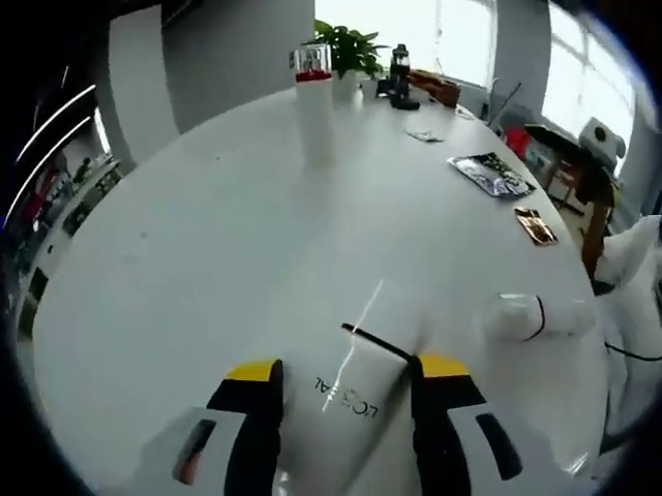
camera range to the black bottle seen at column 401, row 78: 55.1 centimeters
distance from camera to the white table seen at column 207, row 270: 17.0 centimeters
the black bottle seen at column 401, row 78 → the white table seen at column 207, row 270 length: 82.6 centimeters
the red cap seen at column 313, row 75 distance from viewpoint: 18.4 centimeters
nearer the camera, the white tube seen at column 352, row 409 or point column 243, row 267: the white tube seen at column 352, row 409
